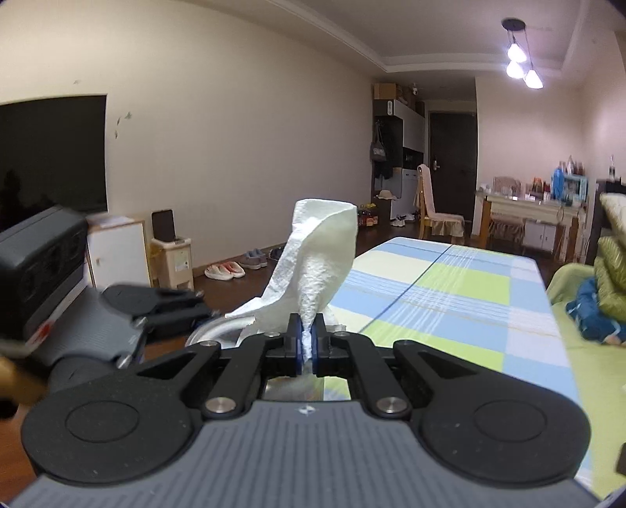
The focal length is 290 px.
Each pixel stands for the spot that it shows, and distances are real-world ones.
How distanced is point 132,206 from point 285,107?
6.232ft

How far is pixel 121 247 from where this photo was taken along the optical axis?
1.588 m

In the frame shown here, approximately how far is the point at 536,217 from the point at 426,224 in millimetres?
1133

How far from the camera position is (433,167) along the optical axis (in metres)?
5.205

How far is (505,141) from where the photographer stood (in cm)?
319.3

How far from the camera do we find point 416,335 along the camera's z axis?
343 mm

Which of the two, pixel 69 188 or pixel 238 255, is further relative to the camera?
pixel 238 255

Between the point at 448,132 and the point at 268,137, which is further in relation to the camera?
the point at 448,132

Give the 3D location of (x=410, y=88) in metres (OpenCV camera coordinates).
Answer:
(1.906, -2.939, 4.403)

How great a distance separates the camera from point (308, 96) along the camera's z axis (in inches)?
123.16

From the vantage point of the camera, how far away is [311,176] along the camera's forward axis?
11.163ft

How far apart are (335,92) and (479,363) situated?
3960 mm

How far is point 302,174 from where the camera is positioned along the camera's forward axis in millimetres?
3284

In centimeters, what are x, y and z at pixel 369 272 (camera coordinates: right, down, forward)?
(13.2, 3.8, 57.7)

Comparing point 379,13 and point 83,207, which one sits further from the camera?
point 379,13

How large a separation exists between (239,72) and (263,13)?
74.9 centimetres

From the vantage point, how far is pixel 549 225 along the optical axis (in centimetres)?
262.7
